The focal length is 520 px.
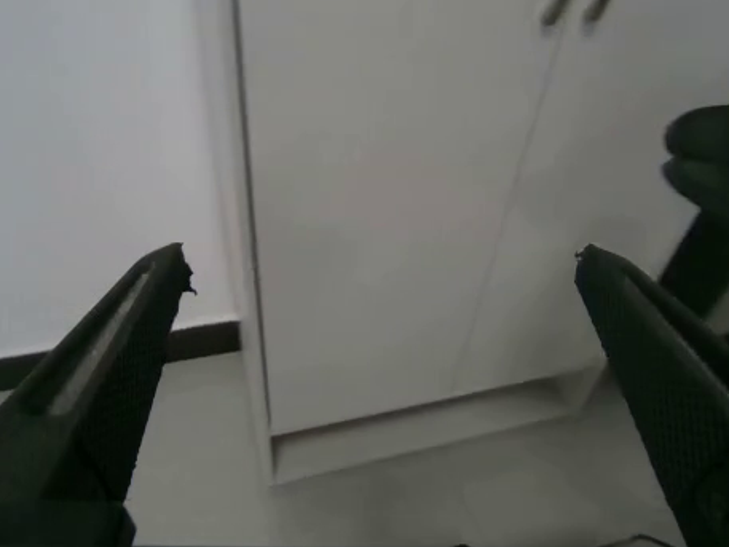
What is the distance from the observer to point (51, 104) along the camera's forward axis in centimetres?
46.2

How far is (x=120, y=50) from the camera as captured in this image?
456 millimetres

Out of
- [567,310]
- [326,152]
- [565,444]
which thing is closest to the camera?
[326,152]

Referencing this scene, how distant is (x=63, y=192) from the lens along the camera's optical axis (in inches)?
20.14

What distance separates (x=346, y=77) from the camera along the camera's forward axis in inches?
12.04

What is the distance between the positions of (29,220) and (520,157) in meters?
0.478

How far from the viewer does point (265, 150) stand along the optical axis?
0.315 metres

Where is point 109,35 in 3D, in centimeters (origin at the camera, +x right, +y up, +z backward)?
(-22.5, 20.9, -44.7)

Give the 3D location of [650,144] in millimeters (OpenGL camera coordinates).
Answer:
(234, 106, -438)

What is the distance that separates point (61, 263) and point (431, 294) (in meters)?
0.406

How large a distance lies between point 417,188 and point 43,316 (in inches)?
18.80

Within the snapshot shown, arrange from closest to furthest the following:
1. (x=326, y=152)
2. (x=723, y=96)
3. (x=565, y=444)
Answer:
(x=326, y=152)
(x=723, y=96)
(x=565, y=444)

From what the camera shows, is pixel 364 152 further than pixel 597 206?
No

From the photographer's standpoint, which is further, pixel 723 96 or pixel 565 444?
pixel 565 444

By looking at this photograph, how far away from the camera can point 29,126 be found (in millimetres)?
466

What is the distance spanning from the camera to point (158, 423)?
2.171 feet

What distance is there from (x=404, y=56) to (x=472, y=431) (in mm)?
542

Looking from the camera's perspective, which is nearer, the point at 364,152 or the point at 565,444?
the point at 364,152

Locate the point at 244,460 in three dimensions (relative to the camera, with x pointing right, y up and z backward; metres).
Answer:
(-0.153, -0.236, -0.647)

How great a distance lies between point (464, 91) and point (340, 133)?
87mm

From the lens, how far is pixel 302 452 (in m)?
0.645

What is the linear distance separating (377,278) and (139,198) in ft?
0.952

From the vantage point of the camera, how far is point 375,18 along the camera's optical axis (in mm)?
290
